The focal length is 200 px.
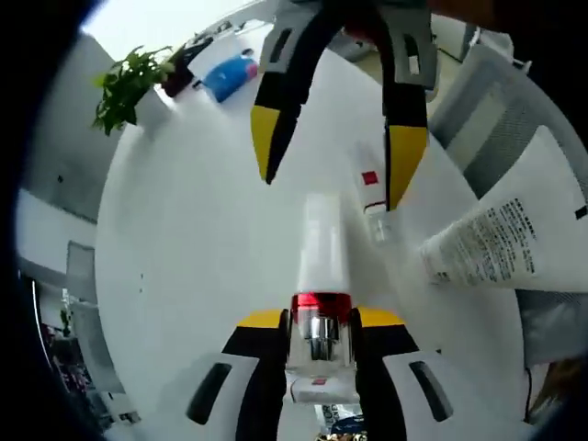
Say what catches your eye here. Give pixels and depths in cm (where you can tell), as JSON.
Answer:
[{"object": "round white table", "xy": [184, 239], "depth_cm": 27.0}, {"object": "long white bottle", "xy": [322, 248]}, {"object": "blue packet", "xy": [230, 75], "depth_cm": 31.6}, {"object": "potted plant", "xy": [124, 81]}, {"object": "white tube", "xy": [501, 241]}, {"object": "small clear bottle", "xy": [371, 191]}]

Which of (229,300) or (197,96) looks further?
(197,96)

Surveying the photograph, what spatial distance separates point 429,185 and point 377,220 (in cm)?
9.2

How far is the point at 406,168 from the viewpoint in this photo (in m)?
0.088

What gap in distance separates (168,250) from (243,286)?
180 mm

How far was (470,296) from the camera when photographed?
161mm

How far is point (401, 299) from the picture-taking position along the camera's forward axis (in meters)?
0.183

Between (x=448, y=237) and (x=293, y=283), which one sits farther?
(x=293, y=283)

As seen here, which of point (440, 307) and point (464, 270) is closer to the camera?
point (464, 270)

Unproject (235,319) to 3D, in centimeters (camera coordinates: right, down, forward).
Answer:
(-10.1, 12.1, 21.8)

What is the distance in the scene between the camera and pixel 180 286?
25.0 cm

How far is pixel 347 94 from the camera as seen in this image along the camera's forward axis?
10.64 inches

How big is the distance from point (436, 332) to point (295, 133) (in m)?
0.324

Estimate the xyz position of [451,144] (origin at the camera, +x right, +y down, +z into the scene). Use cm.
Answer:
(20.3, -12.0, 21.6)

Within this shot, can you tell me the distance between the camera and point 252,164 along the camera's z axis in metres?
0.271

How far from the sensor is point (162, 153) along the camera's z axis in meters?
0.368

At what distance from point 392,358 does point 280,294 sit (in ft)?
0.574

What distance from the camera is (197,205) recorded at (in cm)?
27.9
